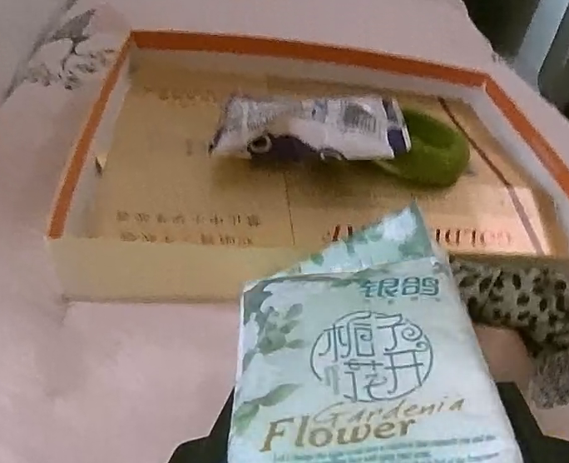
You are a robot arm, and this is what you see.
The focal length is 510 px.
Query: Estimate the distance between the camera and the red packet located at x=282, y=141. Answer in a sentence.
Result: This photo doesn't show any red packet.
